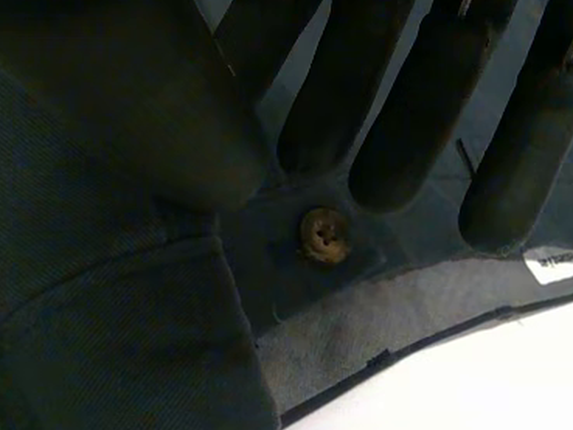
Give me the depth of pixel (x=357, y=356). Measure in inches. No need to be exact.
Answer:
8
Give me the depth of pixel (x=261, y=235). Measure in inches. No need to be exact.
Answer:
8
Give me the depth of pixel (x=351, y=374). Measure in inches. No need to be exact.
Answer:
8
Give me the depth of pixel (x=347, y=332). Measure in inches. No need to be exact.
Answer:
8
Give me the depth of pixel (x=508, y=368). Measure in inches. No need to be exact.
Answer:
9
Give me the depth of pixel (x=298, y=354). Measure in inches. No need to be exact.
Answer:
8
